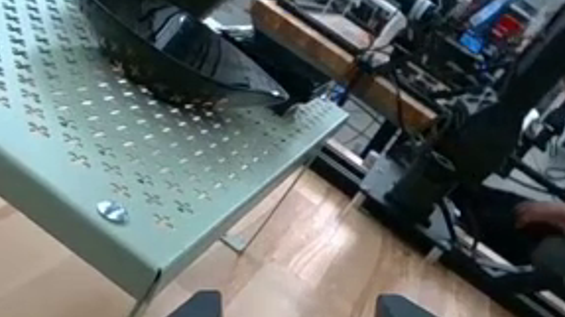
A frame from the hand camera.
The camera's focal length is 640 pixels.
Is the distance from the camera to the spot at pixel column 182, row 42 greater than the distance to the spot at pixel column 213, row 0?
No

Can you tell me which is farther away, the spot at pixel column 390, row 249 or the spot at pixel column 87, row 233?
The spot at pixel column 390, row 249

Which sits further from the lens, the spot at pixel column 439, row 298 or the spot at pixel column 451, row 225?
The spot at pixel column 451, row 225

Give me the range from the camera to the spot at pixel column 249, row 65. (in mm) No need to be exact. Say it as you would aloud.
Three hundred thirty-nine millimetres

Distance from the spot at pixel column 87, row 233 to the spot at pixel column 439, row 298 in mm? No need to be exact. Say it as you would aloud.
Six hundred two millimetres

